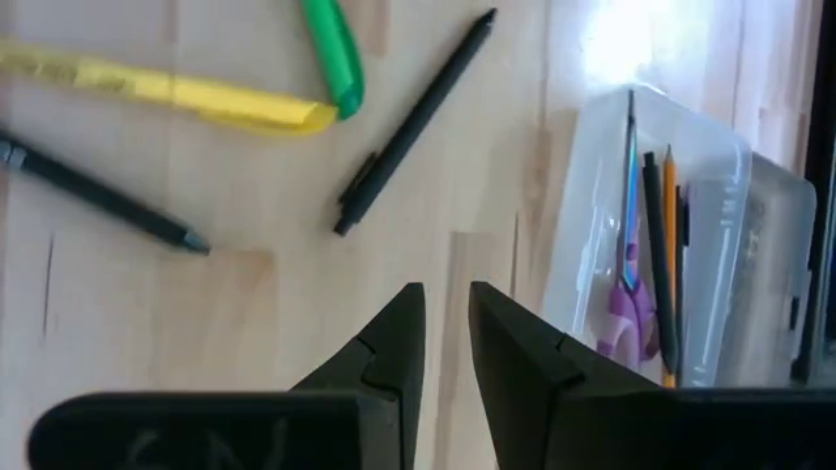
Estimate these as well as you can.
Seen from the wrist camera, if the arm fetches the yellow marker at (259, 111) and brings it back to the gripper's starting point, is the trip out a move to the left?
Yes.

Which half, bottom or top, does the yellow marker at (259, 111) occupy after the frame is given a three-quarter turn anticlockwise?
Top.

